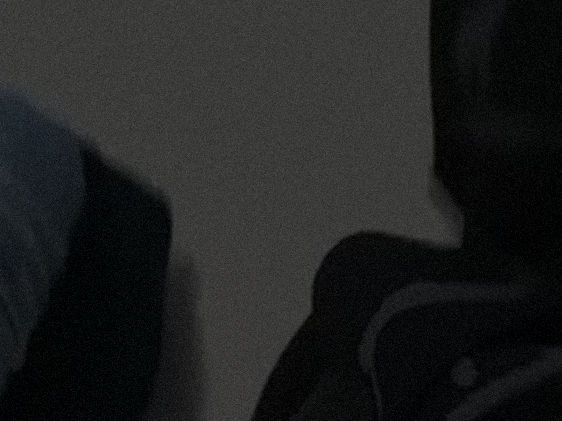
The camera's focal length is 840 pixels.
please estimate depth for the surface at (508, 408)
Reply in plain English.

Maybe 3.5 inches.

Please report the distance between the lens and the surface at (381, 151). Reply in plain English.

Maybe 19.1 inches.

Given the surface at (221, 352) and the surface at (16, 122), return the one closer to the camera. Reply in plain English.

the surface at (16, 122)

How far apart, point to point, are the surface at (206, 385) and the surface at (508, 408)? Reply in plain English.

About 13.8 inches.

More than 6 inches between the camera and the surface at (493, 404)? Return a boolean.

false

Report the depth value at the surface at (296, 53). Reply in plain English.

That's 21.0 inches.

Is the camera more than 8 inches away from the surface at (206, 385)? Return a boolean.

true

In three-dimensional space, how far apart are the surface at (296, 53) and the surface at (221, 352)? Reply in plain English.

Around 8.0 inches.

